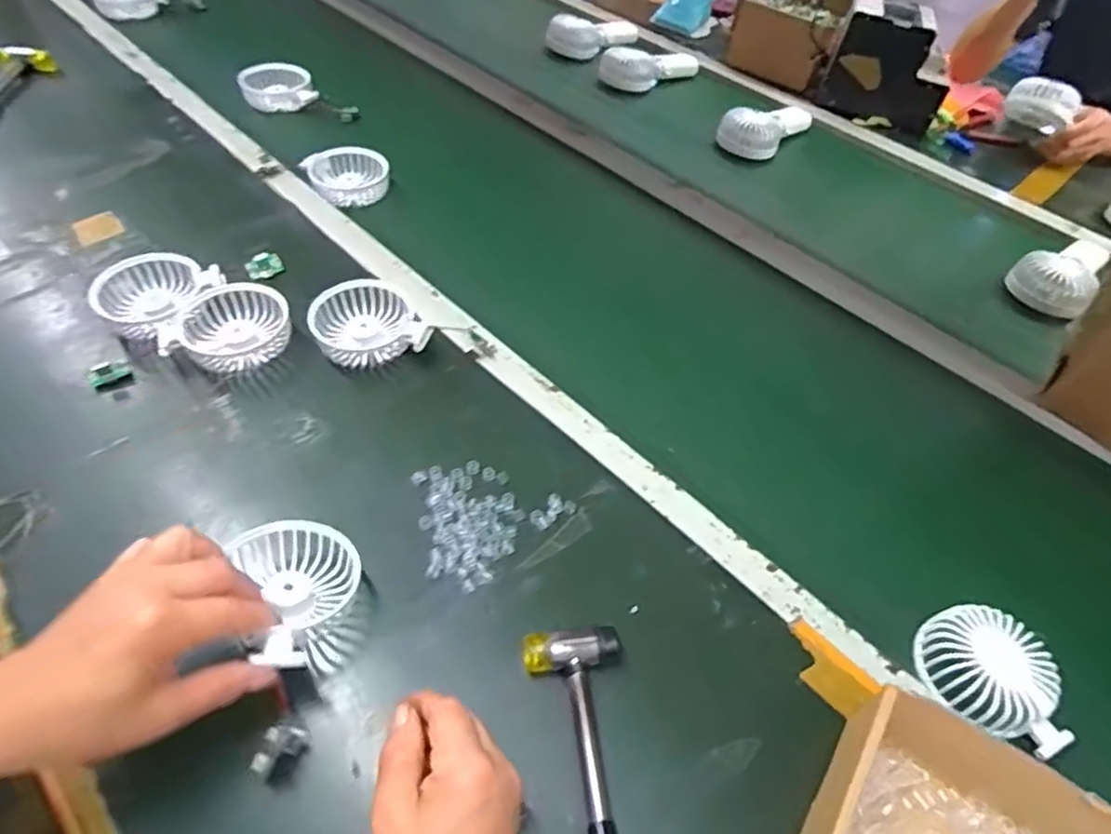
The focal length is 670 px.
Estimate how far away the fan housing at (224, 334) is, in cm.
59.8
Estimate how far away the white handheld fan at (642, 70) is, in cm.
111.8
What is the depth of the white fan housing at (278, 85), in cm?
93.7
